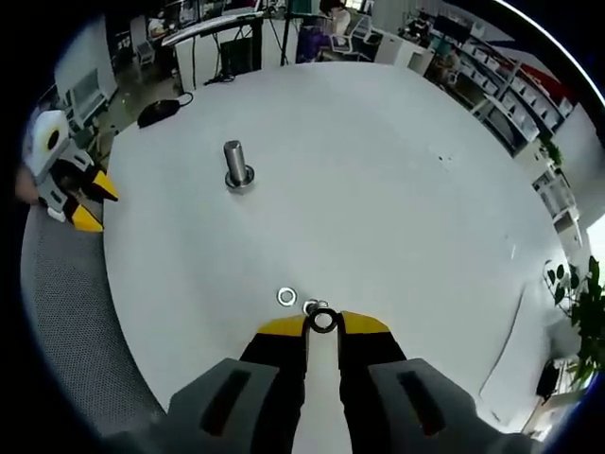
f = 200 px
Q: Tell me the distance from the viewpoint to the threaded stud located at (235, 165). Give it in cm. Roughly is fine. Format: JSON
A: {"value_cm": 20}
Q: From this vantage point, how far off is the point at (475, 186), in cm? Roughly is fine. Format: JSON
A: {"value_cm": 32}
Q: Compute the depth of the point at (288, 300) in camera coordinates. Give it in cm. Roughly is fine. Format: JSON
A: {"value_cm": 19}
